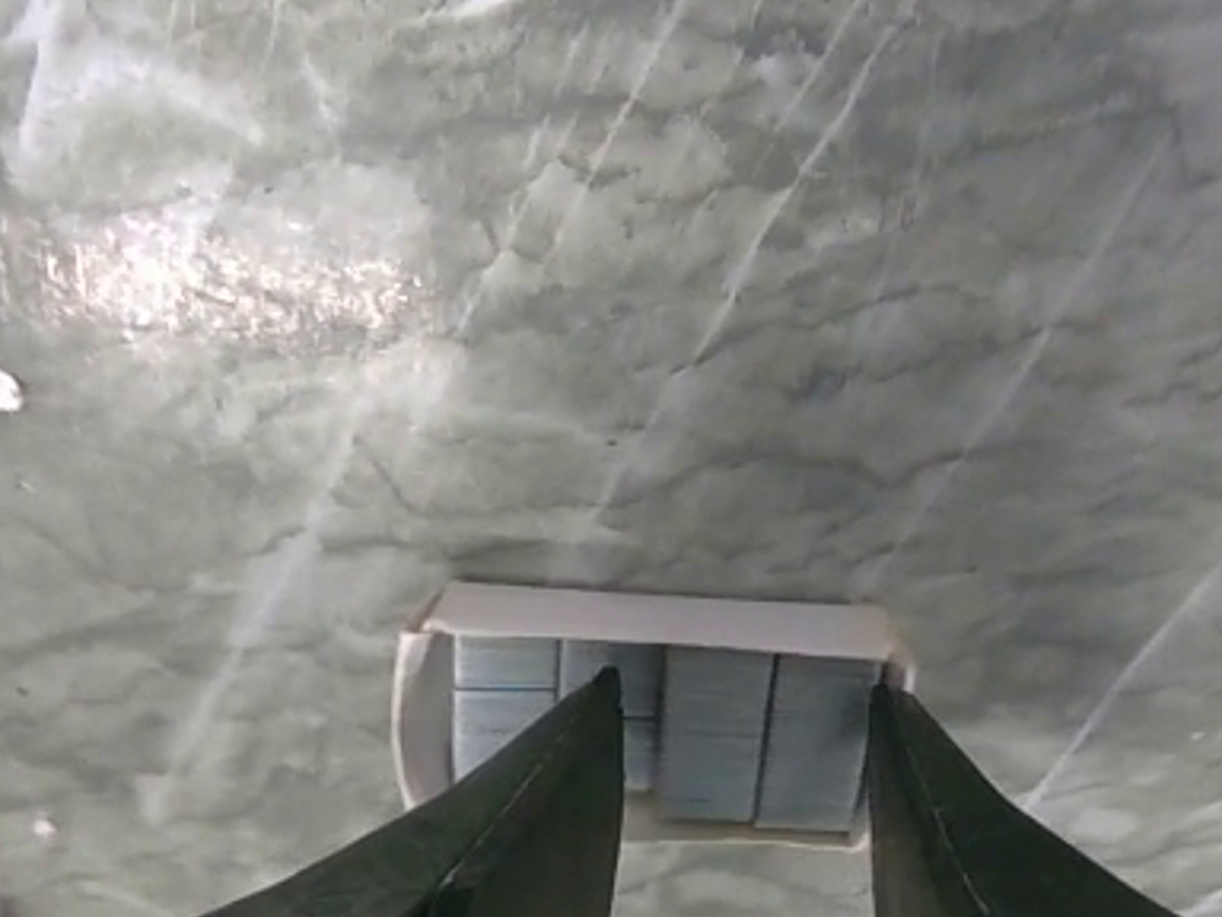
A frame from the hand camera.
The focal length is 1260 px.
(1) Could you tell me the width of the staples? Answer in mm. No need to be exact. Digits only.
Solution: 13
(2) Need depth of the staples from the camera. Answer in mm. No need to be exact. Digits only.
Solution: 160
